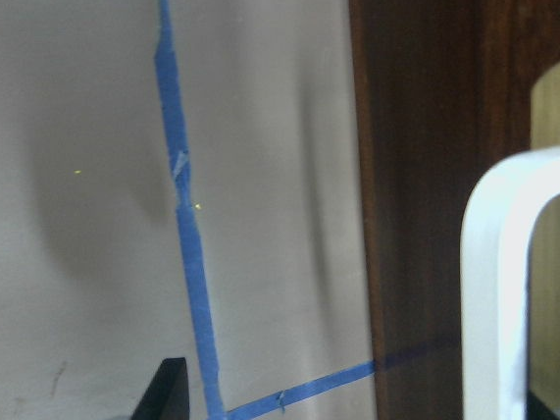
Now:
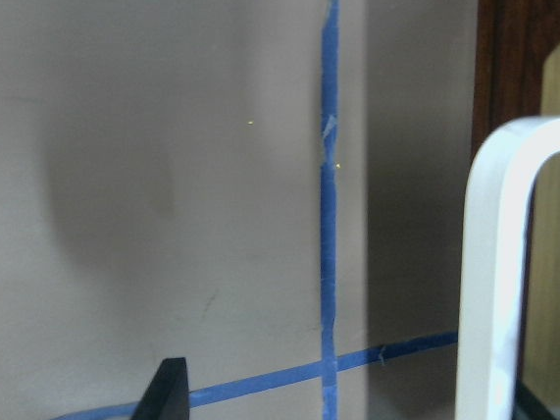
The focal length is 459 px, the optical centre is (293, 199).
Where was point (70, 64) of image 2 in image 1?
out of view
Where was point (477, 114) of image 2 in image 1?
[361, 130]
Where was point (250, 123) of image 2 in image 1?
[78, 172]
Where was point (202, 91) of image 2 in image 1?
[6, 142]
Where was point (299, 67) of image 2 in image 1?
[131, 100]
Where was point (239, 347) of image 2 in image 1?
out of view
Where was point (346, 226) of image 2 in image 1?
[218, 271]
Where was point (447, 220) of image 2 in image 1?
[341, 249]
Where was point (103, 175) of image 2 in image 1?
out of view
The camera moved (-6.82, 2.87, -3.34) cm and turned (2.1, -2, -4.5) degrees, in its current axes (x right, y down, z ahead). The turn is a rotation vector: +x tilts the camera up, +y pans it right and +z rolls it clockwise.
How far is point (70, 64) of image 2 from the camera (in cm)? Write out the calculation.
In image 1: out of view, so can't triangulate
Depth ≈ 21.3 cm
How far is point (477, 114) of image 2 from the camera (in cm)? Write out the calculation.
In image 1: (361, 130)
Lens distortion: small
With the camera's turn undone = (361, 130) rotated by (-2.1, 2, 4.5) degrees = (382, 153)
Shift in x = 382 − 477 = -95 px
Pixels from centre = 382 − 293 = 89 px
Depth = (focal length × move right − pixels from centre × move ahead) ÷ shift = (459 × (-6.82) − 89 × (-3.34)) ÷ (-95) = (-3130.38 − (-297.26)) ÷ (-95) = -2833.12 ÷ (-95) = 29.8 cm
